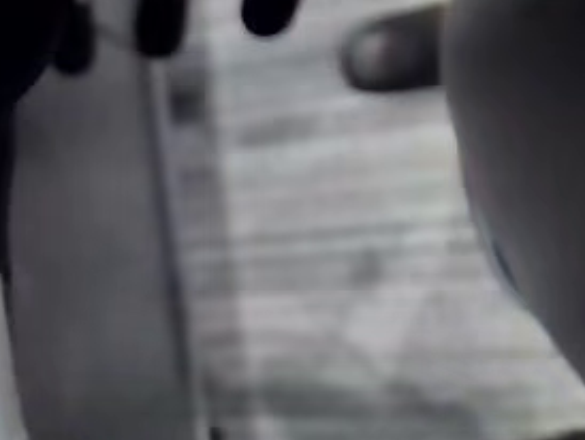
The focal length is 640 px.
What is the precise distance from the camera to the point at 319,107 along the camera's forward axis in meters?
0.565

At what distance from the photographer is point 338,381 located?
1.987ft

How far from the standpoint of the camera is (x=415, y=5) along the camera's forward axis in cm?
54.8

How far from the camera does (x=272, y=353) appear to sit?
604mm

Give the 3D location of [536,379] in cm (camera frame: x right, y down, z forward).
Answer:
(18.4, 12.2, 59.8)

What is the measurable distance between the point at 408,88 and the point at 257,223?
16.7 cm

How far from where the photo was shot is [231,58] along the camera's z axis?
55.9 centimetres

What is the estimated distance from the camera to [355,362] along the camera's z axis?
602 mm

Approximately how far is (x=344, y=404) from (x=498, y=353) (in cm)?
12.9

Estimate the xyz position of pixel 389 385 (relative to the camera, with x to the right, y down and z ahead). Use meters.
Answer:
(0.076, 0.137, 0.605)

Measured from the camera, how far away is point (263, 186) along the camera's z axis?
578 millimetres

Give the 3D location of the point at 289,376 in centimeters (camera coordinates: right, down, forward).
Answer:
(-0.6, 13.6, 60.7)

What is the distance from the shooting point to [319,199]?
579 mm

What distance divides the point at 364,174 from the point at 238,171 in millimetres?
104

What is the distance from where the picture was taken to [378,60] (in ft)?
1.756
